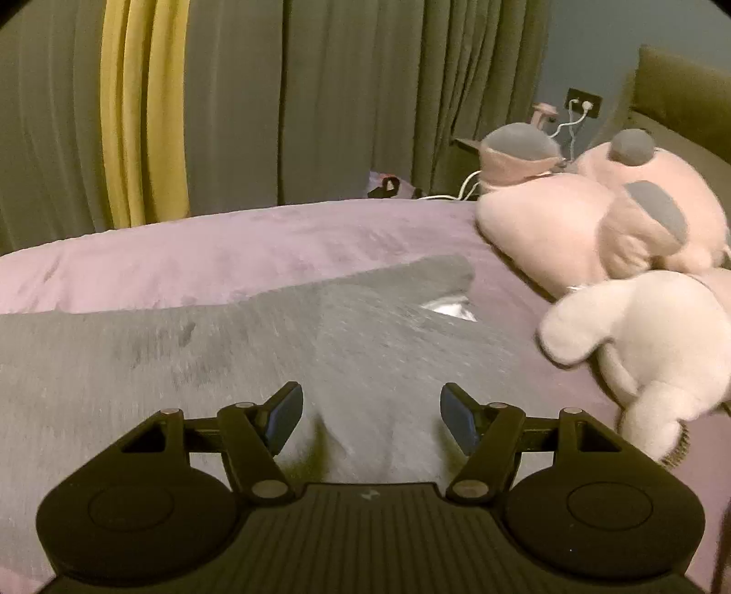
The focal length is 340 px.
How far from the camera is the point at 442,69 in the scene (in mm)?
974

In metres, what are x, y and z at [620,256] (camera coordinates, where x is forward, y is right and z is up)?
(0.296, 0.269, 0.061)

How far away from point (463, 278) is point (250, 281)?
216 mm

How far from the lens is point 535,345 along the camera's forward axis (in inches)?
11.82

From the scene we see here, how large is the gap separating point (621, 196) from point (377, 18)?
3.297ft

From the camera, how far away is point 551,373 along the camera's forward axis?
276mm

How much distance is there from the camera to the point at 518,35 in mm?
938

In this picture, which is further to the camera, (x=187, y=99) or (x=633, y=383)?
(x=187, y=99)

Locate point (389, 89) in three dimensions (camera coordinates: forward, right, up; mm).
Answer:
(968, 56, 744)

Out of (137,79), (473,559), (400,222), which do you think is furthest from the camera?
(137,79)

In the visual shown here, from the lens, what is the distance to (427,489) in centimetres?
5.8

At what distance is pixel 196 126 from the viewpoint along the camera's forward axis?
829mm

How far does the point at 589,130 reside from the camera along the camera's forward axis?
0.804 m

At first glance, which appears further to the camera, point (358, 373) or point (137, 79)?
point (137, 79)

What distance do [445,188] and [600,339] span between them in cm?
105.3

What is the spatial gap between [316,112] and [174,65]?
0.497m

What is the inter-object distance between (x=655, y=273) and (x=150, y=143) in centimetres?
120.9

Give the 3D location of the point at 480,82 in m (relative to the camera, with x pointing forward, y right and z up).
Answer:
(1.042, 0.412, 0.875)

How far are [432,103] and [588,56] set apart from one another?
627 millimetres

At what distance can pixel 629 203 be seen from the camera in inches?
10.98

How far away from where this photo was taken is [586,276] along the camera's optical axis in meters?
0.328

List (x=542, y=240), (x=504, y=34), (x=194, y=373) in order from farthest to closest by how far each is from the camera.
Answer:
(x=504, y=34) → (x=542, y=240) → (x=194, y=373)

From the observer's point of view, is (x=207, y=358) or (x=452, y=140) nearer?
(x=207, y=358)
